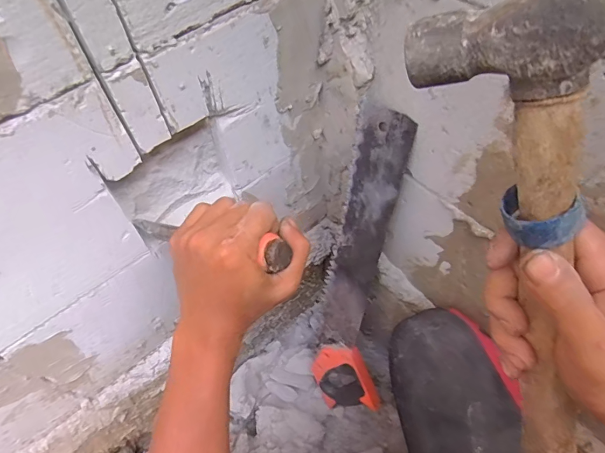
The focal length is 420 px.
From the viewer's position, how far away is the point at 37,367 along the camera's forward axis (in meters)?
0.45

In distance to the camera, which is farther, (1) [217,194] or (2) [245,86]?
(1) [217,194]

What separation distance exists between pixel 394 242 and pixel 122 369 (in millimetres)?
410

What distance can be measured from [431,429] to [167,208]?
0.39 meters

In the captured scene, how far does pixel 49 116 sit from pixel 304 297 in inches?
22.48

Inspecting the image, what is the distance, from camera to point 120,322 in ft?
1.67

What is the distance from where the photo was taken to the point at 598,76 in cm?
27.7

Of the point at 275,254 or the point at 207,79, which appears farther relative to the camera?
the point at 207,79

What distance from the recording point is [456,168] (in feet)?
1.40

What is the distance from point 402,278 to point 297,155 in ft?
0.79

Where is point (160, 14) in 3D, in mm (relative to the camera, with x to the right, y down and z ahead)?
(-105, -157, 306)

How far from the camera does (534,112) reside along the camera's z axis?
0.18 metres

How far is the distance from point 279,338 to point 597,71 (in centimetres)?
68.8

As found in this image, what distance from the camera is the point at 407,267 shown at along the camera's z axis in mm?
591

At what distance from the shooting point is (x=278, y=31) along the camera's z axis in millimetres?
391

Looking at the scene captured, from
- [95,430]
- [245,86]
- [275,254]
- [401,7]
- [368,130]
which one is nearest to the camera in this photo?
[275,254]

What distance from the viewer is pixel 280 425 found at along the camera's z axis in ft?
2.38

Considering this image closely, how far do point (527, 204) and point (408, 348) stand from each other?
0.33 m

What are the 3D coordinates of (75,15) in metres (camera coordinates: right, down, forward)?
(-0.148, -0.138, 0.268)

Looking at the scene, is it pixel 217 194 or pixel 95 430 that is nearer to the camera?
pixel 217 194

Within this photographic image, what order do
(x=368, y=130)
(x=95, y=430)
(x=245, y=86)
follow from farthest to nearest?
(x=95, y=430)
(x=368, y=130)
(x=245, y=86)

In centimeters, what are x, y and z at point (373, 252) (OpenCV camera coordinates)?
(9.3, 3.4, 54.6)

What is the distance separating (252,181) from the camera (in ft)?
1.65
